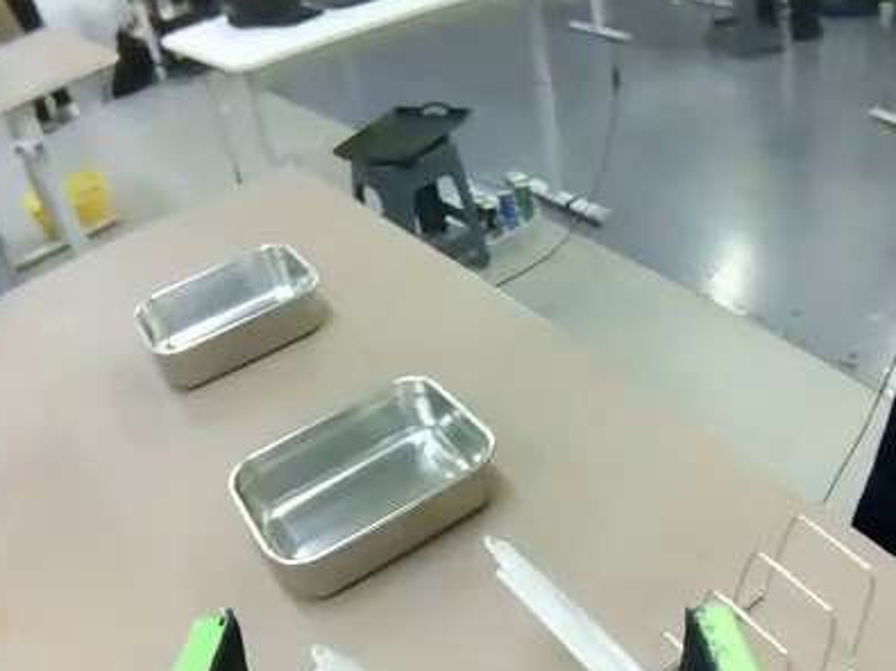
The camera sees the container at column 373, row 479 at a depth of 66.2 cm.
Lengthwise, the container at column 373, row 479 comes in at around 19.3 cm.
